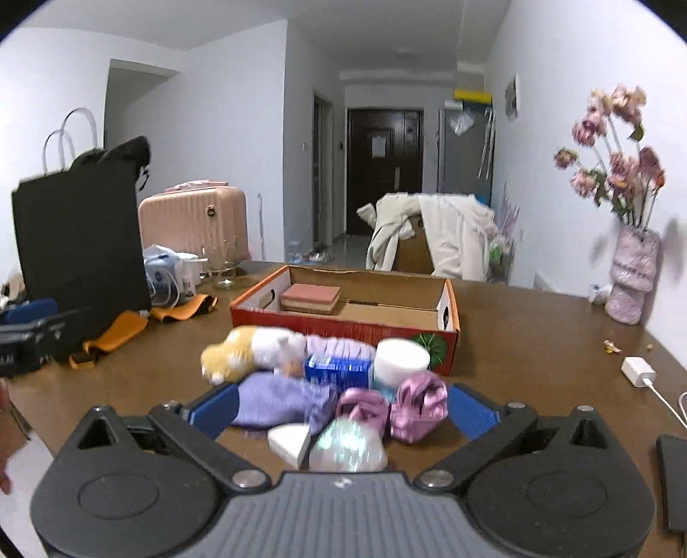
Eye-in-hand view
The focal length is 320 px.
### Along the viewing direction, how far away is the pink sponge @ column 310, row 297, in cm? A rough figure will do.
About 59 cm.

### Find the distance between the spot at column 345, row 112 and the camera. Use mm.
About 4247 mm.

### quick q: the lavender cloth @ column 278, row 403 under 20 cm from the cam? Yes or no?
No.

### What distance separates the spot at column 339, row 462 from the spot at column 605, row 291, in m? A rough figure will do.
About 0.84 m.

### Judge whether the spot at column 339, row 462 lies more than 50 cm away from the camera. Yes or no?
No.

